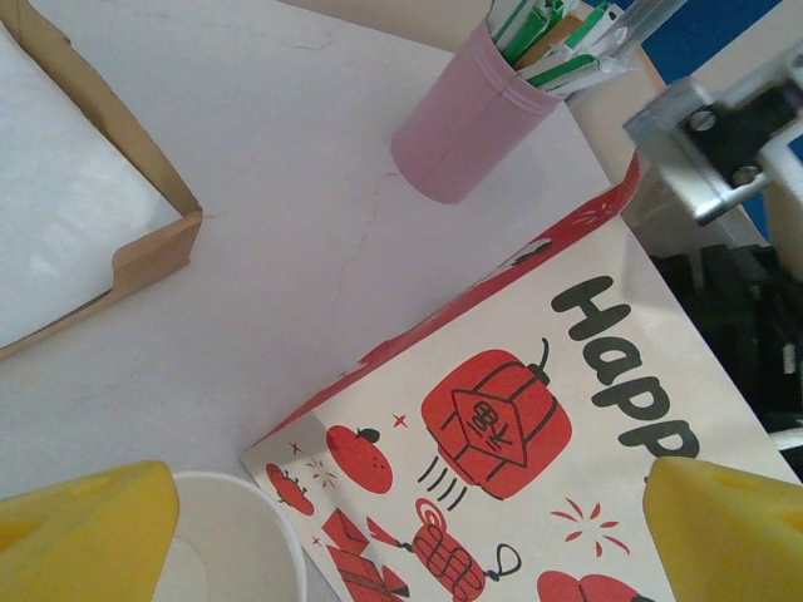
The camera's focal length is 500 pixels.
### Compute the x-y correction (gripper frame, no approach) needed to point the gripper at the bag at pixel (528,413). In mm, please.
right by 43 and down by 41

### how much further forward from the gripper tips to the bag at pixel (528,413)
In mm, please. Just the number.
73

